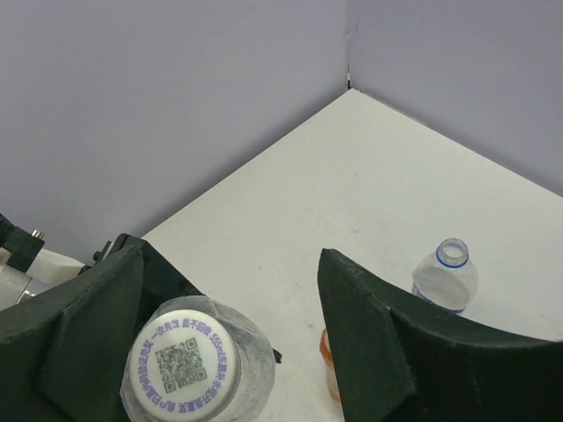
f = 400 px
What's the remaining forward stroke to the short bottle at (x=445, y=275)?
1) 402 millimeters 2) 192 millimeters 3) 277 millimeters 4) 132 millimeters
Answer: 4
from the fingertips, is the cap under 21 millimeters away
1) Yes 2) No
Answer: 2
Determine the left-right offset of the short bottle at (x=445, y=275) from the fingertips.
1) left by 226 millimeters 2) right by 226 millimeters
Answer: 2
